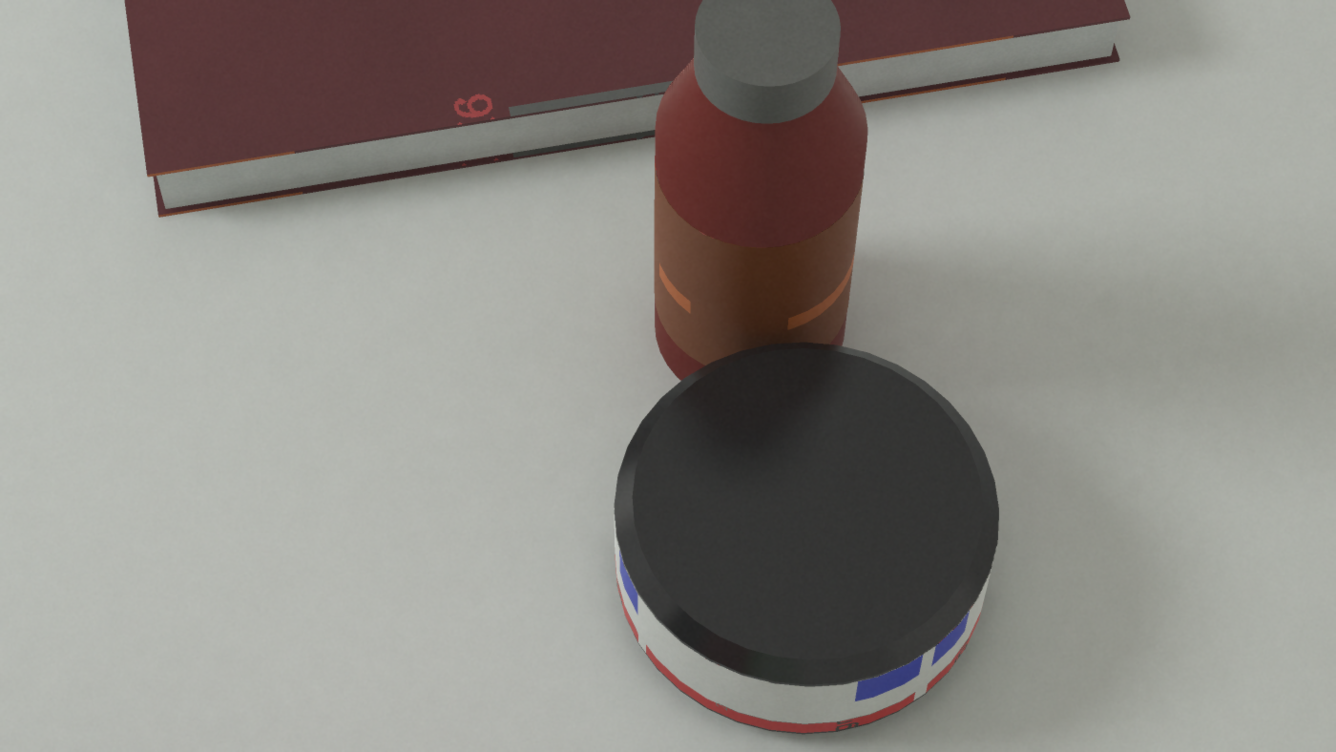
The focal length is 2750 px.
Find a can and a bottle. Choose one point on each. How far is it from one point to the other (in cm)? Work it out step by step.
Can: at (803, 536), depth ~ 60.0 cm
Bottle: at (756, 184), depth ~ 58.0 cm
Difference across the image ~ 7.6 cm
Depth difference = 60.0 - 58.0 = 2.0 cm
Straight-line distance = sqrt(difference across the image**2 + depth difference**2) = sqrt(7.6**2 + 2.0**2) = 7.9 cm
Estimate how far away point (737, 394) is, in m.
0.62
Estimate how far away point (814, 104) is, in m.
0.57
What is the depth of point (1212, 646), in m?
0.62
